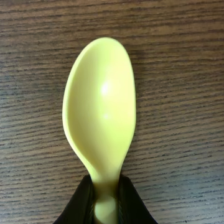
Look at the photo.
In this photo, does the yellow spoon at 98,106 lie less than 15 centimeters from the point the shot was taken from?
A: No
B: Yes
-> B
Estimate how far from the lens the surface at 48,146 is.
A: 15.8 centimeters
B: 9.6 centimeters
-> B
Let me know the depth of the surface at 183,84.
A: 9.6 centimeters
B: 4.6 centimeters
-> A
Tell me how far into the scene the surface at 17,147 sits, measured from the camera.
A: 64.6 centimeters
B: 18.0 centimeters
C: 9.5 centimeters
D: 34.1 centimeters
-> C
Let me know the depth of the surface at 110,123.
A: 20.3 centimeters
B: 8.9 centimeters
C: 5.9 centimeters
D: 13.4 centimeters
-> B
